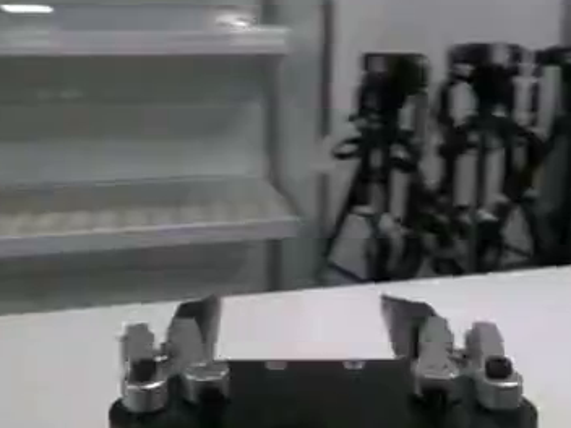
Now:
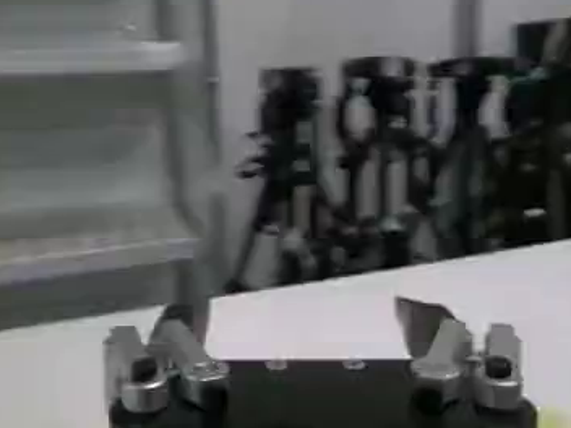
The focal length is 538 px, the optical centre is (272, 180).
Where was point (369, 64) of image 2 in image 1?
[474, 50]
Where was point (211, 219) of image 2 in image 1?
[314, 197]
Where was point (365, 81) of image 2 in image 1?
[470, 68]
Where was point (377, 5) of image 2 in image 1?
out of view
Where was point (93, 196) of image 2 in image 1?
[192, 169]
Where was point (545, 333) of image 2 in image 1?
out of view
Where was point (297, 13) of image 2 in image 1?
out of view
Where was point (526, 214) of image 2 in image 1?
out of view
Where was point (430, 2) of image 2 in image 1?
out of view
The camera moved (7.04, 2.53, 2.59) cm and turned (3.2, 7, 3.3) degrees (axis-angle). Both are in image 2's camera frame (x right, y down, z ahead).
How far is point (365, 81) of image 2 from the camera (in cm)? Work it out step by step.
Match in image 1: (470, 68)
Lens distortion: small
Without the rotation = (470, 68) rotated by (-3.2, -7, -3.3) degrees = (391, 94)
Shift in x = 391 − 365 = 26 px
Pixels from centre = 391 − 272 = 119 px
Depth = (focal length × move right − pixels from centre × move ahead) ÷ shift = (538 × 7.04 − 119 × 2.59) ÷ 26 = (3787.52 − 308.21) ÷ 26 = 3479.31 ÷ 26 = 133.8 cm
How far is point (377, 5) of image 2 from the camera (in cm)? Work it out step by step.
Match in image 1: out of view, so can't triangulate
Depth ≈ 174.9 cm
